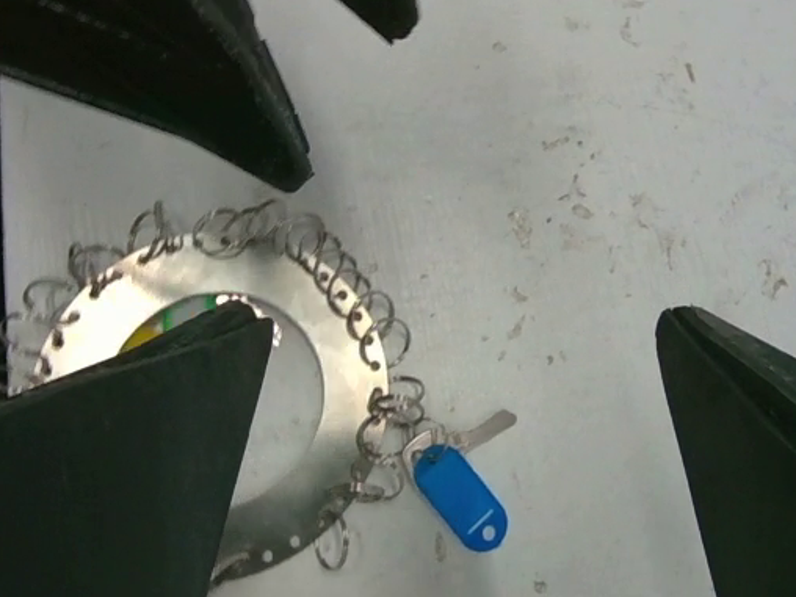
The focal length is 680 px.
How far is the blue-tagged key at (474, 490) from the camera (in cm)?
27.2
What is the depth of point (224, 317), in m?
0.132
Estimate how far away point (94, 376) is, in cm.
9.8
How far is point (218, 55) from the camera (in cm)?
13.9
